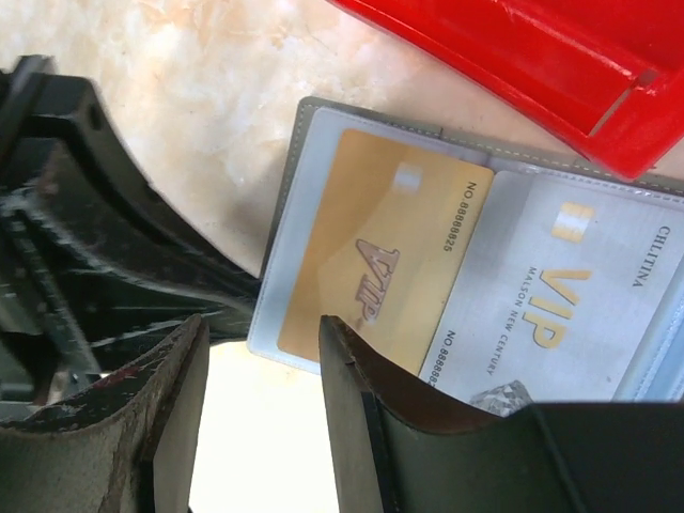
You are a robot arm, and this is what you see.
To get my fingers lined up with the silver VIP card at (575, 251), which way and how far do I move sideways, in cm?
Answer: Right by 9.3cm.
How far forward must the end effector still travel before its fingertips come level with the silver VIP card at (575, 251), in cm?
Answer: 0.9cm.
